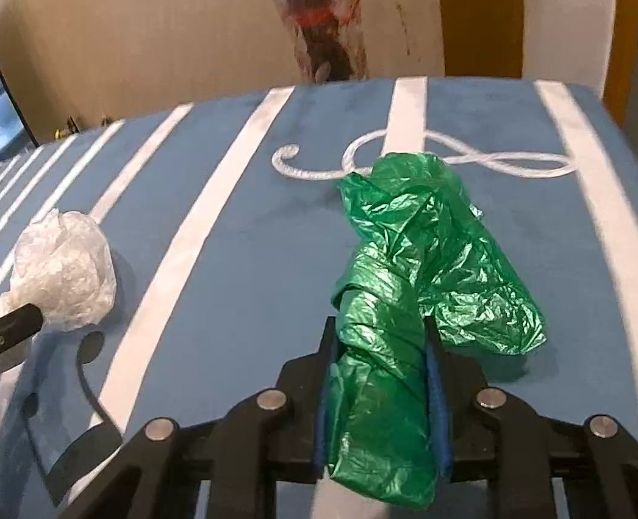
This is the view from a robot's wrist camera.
Q1. Which of the spot at pixel (181, 124) and the spot at pixel (551, 5) is at the greater distance from the camera? Reply in plain English.
A1. The spot at pixel (551, 5) is further away.

Q2. Which of the spot at pixel (235, 319) and the spot at pixel (74, 118) is at the greater distance from the camera? Reply in plain English.
A2. The spot at pixel (74, 118) is further away.

Q3. Which of the spot at pixel (164, 289) and the spot at pixel (634, 58) is at the greater distance from the camera? Reply in plain English.
A3. The spot at pixel (634, 58) is further away.

Q4. Camera distance of the spot at pixel (572, 140) (mm)? Reply in plain English.
A4. It's about 212 mm away.

